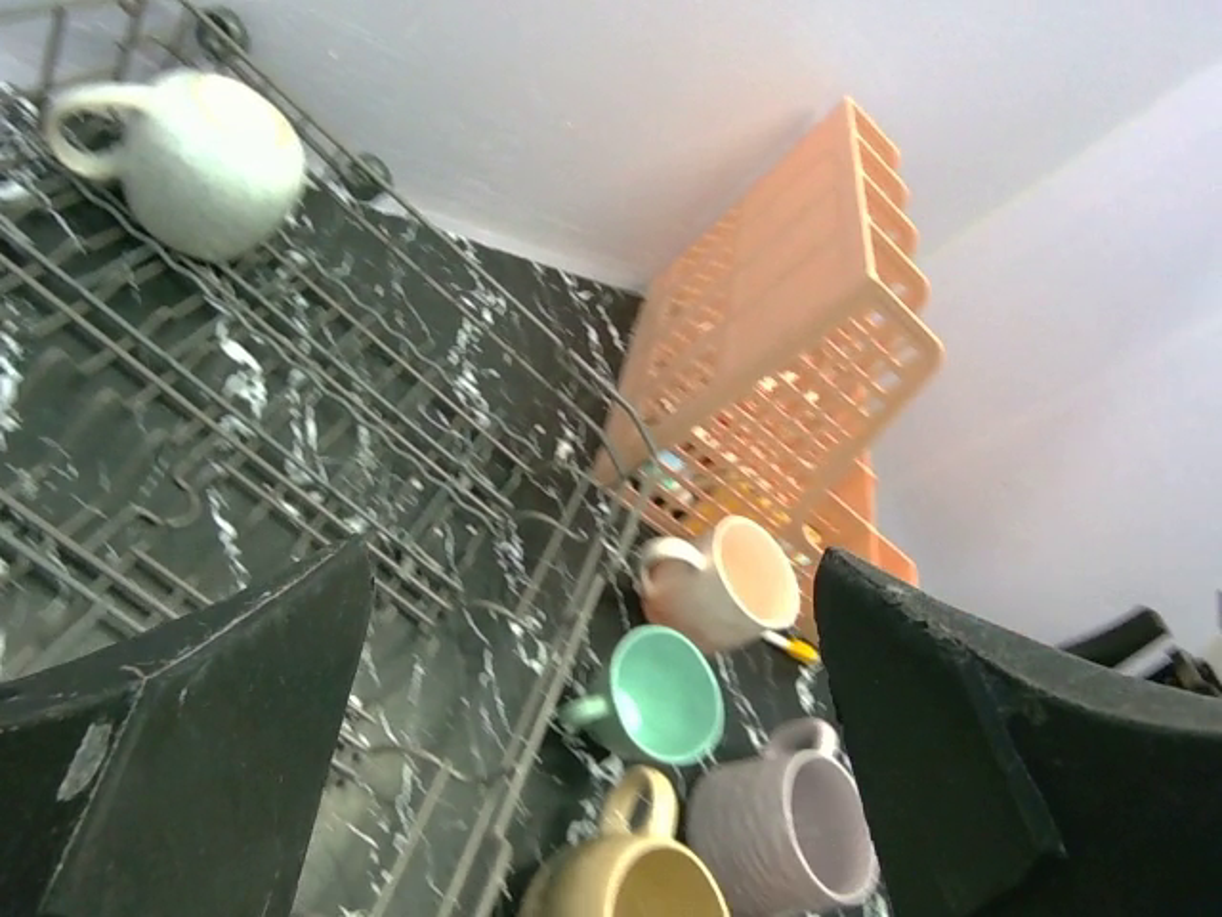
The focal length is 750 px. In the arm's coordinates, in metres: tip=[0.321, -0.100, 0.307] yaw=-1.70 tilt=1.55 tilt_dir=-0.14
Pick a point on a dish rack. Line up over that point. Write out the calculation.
Dish rack: pixel (210, 421)
Going straight down, the gripper lands at: (176, 827)
Error right in the image ≈ -0.055 m, ignoring height (the point only appears right of the landing spot because of the viewpoint)
Error up in the image ≈ 0.203 m
Image right, in the arm's axes = (cos(yaw), sin(yaw)) = (cos(-1.70), sin(-1.70)) = (-0.129, -0.992)
Image up, in the arm's axes = (-sin(yaw), cos(yaw)) = (0.992, -0.129)
Move = error right * image right + error up * image up = -0.055 * (-0.129, -0.992) + 0.203 * (0.992, -0.129) = (0.208, 0.028) m
Goal = tip + move = (0.321, -0.100) + (0.208, 0.028) = (0.529, -0.072) m
Distance to move = sqrt(0.208^2 + 0.028^2) = 0.210 m
Lined up before the move (within 0.02 m)? 0.210 >= 0.02, so no
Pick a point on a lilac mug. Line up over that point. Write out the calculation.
Lilac mug: pixel (778, 830)
Going straight down, the gripper lands at: (176, 827)
Error right in the image ≈ 0.314 m
Error up in the image ≈ 0.034 m
Image right, in the arm's axes = (cos(yaw), sin(yaw)) = (cos(-1.70), sin(-1.70)) = (-0.129, -0.992)
Image up, in the arm's axes = (-sin(yaw), cos(yaw)) = (0.992, -0.129)
Move = error right * image right + error up * image up = 0.314 * (-0.129, -0.992) + 0.034 * (0.992, -0.129) = (-0.007, -0.316) m
Goal = tip + move = (0.321, -0.100) + (-0.007, -0.316) = (0.314, -0.416) m
Distance to move = sqrt((-0.007)^2 + (-0.316)^2) = 0.316 m
Lined up before the move (within 0.02 m)? 0.316 >= 0.02, so no
